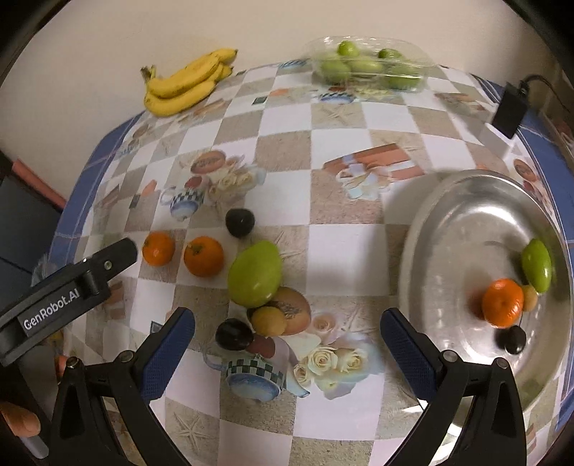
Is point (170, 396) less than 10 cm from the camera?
no
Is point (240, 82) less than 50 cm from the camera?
yes
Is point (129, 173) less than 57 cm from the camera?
yes
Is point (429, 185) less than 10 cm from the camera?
no
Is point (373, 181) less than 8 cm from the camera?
no
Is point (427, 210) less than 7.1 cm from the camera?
no
